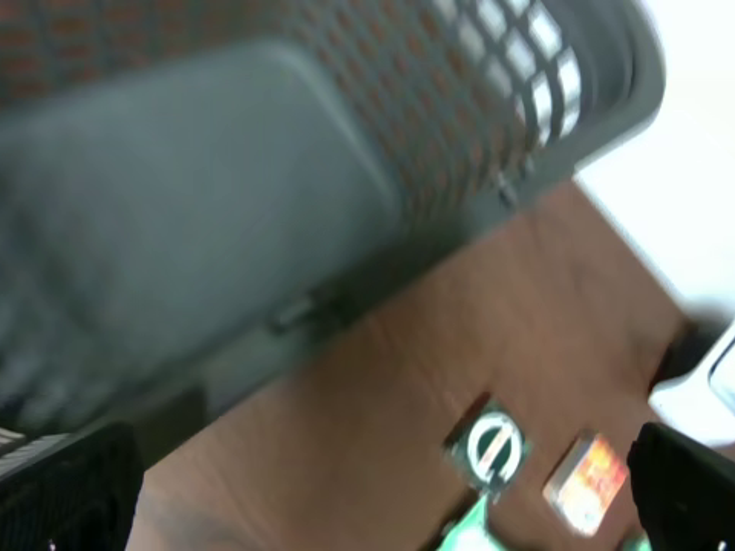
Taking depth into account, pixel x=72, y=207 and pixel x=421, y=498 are 0.366 m apart.
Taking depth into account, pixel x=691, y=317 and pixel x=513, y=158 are 0.439 m apart.
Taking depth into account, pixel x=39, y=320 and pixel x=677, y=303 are 0.679 m apart.
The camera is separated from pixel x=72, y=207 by 0.371 m.
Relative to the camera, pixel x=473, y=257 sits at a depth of 0.528 m.
